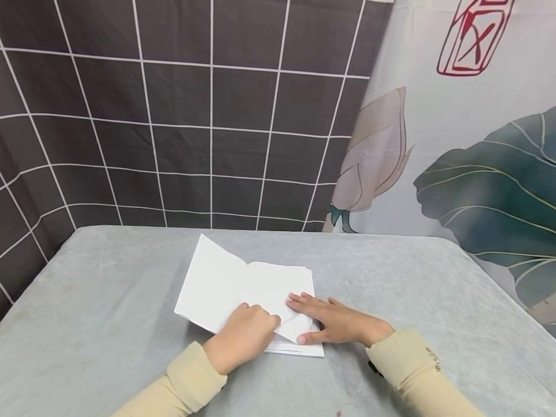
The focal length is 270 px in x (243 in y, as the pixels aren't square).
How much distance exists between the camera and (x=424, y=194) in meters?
0.737

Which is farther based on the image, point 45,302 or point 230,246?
point 230,246

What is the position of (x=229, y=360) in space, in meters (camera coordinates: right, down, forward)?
(-0.067, 0.229, 0.362)

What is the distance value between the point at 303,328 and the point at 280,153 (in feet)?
1.297

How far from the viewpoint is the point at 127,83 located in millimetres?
482

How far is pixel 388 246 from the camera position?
0.744 meters

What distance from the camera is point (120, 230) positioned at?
2.212 feet

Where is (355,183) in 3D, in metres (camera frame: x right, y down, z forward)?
(0.183, -0.067, 0.682)

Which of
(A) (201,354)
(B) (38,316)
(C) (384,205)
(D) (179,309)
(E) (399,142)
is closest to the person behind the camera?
(A) (201,354)

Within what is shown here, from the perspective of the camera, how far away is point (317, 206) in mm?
707

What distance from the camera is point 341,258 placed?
686mm

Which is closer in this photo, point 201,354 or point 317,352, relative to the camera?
point 201,354

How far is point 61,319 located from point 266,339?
377mm

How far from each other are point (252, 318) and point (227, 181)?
14.02 inches

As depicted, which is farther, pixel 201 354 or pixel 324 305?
pixel 324 305

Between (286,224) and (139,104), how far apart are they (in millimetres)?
463

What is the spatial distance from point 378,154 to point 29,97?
72.9 cm

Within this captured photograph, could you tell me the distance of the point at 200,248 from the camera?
53.3 cm

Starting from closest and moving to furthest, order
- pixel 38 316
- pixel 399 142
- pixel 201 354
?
pixel 201 354, pixel 38 316, pixel 399 142

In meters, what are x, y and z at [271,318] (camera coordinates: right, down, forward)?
(-0.011, 0.190, 0.422)

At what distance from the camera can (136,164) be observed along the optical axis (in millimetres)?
589

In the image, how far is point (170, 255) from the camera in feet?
2.071

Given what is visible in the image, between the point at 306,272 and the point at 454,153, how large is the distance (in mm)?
466
